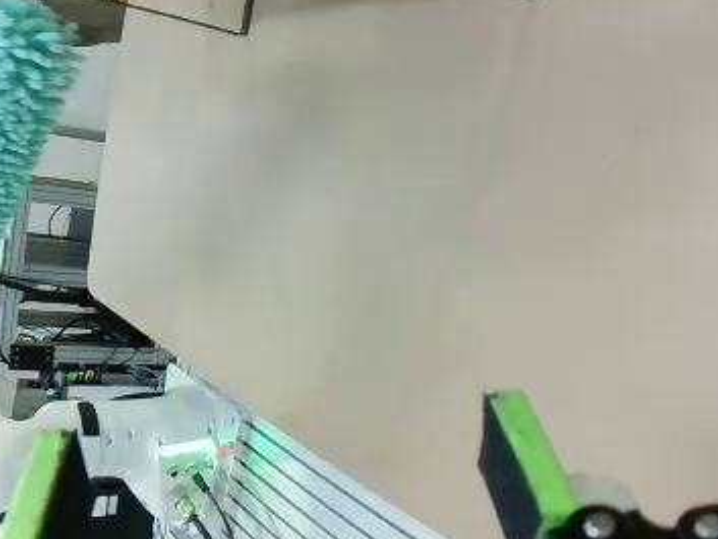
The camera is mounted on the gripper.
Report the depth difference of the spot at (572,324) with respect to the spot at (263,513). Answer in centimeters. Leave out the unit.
-49.5

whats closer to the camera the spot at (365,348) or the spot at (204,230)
spot at (365,348)

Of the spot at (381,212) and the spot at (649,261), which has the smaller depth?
spot at (649,261)

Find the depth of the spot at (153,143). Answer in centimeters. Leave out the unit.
93.8

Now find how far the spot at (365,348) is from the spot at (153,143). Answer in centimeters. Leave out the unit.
50.4

